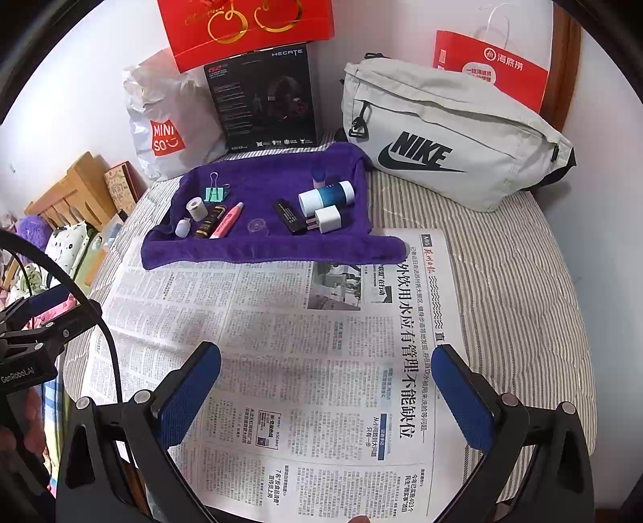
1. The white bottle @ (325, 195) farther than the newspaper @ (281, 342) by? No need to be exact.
3 in
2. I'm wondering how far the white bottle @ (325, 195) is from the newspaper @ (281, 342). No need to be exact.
8 in
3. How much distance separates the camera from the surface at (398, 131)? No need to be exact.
13 in
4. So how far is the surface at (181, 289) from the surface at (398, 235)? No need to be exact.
12 in
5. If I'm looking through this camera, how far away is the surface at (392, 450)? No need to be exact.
7 in
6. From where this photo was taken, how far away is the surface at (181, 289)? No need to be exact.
12 in
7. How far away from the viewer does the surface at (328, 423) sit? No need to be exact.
8 in
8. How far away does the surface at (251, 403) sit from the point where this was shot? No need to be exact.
9 in
